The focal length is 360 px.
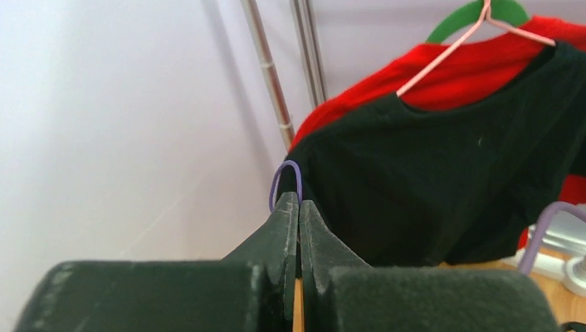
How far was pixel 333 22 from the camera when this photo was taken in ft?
2.211

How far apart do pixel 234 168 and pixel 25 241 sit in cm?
32.8

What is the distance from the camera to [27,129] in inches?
15.01

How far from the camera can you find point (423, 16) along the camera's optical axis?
1.869 feet

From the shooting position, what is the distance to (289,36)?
691mm

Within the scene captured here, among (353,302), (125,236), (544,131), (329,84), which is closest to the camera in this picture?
(353,302)

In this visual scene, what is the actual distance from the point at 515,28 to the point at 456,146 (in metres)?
0.134

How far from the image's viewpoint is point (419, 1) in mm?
557

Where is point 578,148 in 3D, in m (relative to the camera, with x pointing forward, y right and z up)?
(0.456, 0.376, 0.023)

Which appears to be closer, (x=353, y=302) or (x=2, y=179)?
(x=353, y=302)

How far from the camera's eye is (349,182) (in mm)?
395

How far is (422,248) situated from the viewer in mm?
499

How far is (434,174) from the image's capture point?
1.344 ft

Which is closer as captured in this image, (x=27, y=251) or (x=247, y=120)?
(x=27, y=251)

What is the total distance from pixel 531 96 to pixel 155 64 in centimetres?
46.7

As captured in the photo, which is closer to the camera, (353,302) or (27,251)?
(353,302)

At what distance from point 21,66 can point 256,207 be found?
466mm

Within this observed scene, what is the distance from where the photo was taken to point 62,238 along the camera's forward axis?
43.9 cm

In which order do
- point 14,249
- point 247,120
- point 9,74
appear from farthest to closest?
point 247,120, point 14,249, point 9,74

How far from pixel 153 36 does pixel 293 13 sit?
0.306 meters

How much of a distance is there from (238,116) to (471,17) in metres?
0.405

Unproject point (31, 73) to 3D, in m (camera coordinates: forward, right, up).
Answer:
(0.370, -0.270, 0.095)

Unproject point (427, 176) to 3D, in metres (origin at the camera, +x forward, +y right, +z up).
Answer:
(0.407, 0.154, -0.012)
